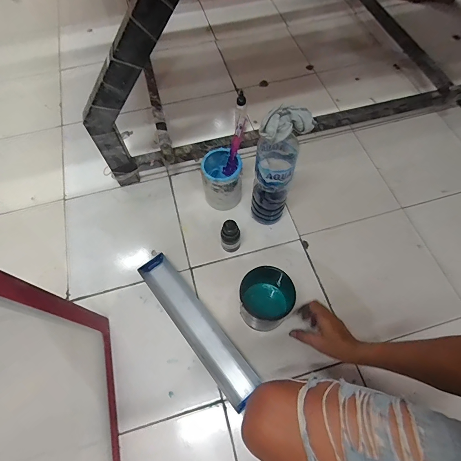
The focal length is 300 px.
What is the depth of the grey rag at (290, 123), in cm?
53.4
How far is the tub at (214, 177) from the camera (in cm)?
79.4
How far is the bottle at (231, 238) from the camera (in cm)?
74.6
